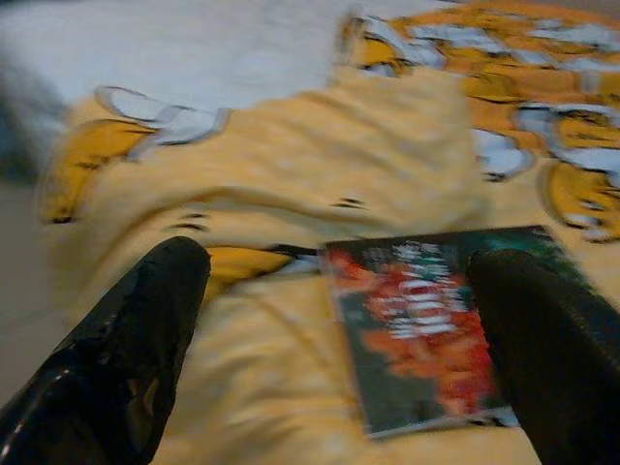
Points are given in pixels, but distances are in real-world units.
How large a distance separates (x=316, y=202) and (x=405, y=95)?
0.150m

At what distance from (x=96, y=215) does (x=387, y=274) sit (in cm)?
24.9

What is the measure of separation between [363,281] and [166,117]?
11.98 inches

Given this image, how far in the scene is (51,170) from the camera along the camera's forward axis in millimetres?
405

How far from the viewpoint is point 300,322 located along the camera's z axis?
0.265 metres

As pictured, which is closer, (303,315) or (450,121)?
(303,315)

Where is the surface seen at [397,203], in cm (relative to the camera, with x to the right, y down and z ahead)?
(7.3, -2.1, 32.4)

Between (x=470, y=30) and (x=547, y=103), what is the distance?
312 millimetres

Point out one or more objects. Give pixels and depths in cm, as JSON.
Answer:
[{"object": "dark book", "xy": [426, 321], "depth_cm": 26.1}]

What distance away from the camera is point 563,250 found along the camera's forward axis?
31.5 cm

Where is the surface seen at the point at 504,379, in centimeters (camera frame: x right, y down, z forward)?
(4.4, 3.4, 8.8)

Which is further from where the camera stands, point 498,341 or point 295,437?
point 295,437

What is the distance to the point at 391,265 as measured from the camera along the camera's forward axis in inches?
11.43

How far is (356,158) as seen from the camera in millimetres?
346

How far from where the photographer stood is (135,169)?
0.339 metres

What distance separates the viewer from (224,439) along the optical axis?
237 mm

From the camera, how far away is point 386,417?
0.731 ft

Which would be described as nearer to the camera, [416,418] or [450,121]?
[416,418]
